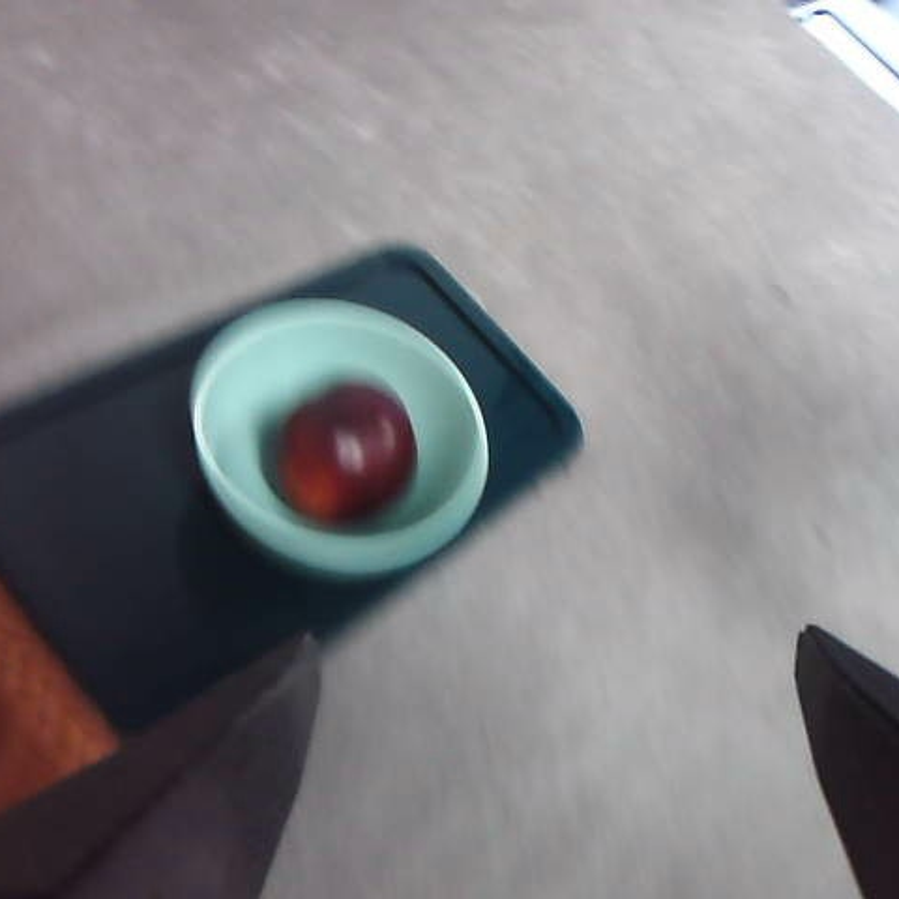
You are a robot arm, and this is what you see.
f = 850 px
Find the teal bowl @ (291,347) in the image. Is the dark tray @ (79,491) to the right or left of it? left
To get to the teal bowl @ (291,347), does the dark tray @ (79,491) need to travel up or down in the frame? up
